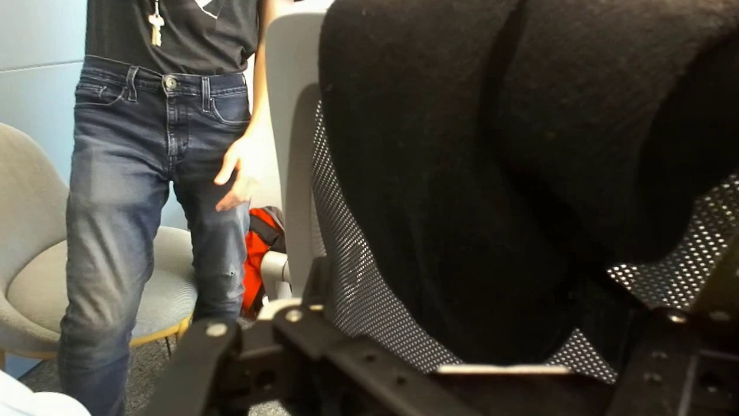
1. Can you tell if the person at column 159, row 156 is closer to the camera than pixel column 576, row 284? (Y/N)
N
2. Pixel column 171, row 78 closer than 100 cm to the lens? (Y/N)
Y
3. What's the z-distance of pixel column 401, row 397 from the camera (centimetres)? Leave out the unit.
7.8
4. Is it pixel column 426, row 380 or pixel column 223, row 285 that's farther from the camera?
pixel column 223, row 285
5. Depth reading at pixel column 181, row 93 (centimetres)? Leave out the unit.
71.9
